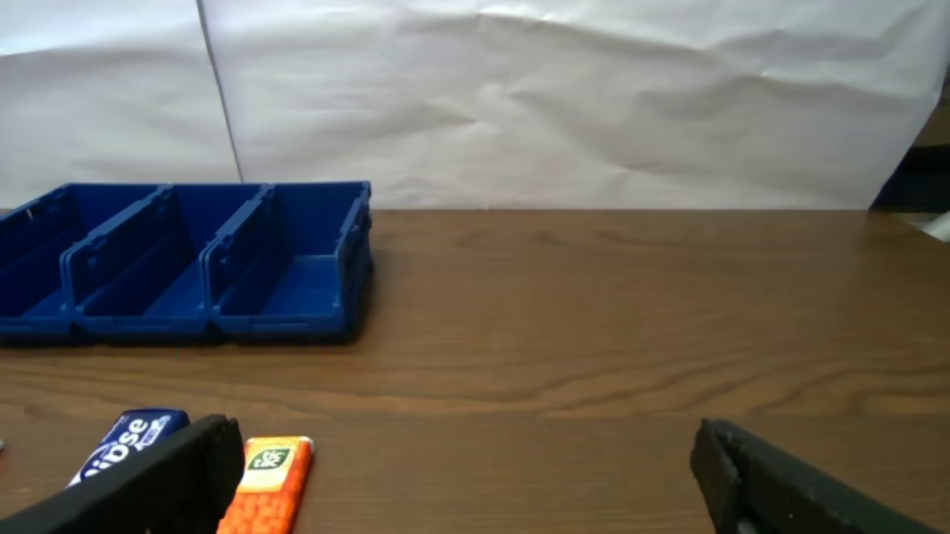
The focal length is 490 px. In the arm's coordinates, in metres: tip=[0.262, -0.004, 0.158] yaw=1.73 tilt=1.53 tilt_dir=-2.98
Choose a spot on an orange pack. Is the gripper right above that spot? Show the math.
Orange pack: at (270, 473)
Going straight down, the gripper lands: below the picture
Gap right in the picture: about -0.113 m
Gap up in the picture: about 0.098 m
Picture right, in the arm's axes = (cos(yaw), sin(yaw)) = (cos(1.73), sin(1.73)) = (-0.159, 0.987)
Picture up, in the arm's axes = (-sin(yaw), cos(yaw)) = (-0.987, -0.159)
Move = gap right * picture right + gap up * picture up = -0.113 * (-0.159, 0.987) + 0.098 * (-0.987, -0.159) = (-0.079, -0.127) m
New position = tip + move = (0.262, -0.004) + (-0.079, -0.127) = (0.183, -0.131) m
Length of the move = sqrt((-0.079)^2 + (-0.127)^2) = 0.150 m
Lined up (within 0.02 m)? 0.150 >= 0.02, so no
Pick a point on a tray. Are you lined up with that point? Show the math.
Tray: at (290, 318)
Going straight down, the gripper lands: below the picture
Gap right in the picture: about -0.142 m
Gap up in the picture: about 0.221 m
Picture right, in the arm's axes = (cos(yaw), sin(yaw)) = (cos(1.73), sin(1.73)) = (-0.159, 0.987)
Picture up, in the arm's axes = (-sin(yaw), cos(yaw)) = (-0.987, -0.159)
Move = gap right * picture right + gap up * picture up = -0.142 * (-0.159, 0.987) + 0.221 * (-0.987, -0.159) = (-0.196, -0.175) m
New position = tip + move = (0.262, -0.004) + (-0.196, -0.175) = (0.066, -0.179) m
Length of the move = sqrt((-0.196)^2 + (-0.175)^2) = 0.263 m
Lined up (within 0.02 m)? 0.263 >= 0.02, so no
